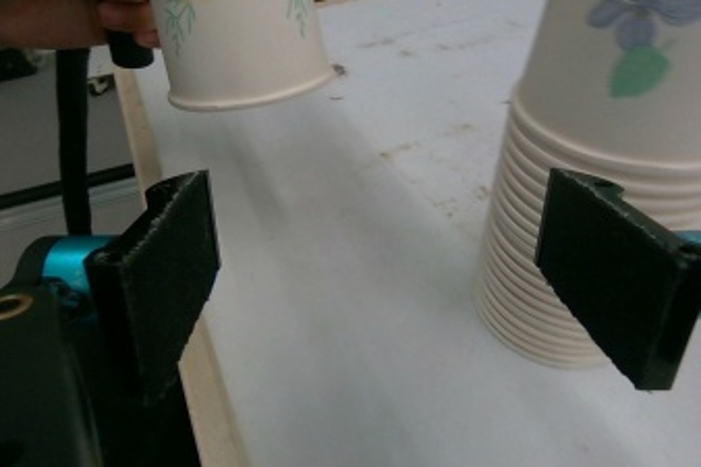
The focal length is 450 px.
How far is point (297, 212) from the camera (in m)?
0.27
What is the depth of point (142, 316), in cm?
7.2
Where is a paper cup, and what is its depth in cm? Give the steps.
Location: (237, 19)
Opposite edges: (162, 45), (318, 22)
Size in the image = √((318 - 162)² + (45 - 22)²) = 158 px
True size ≈ 5.9 cm
Distance = focal length · true size / size in the image = 450 · 5.9 / 158 = 16.8 cm
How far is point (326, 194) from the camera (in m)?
0.28
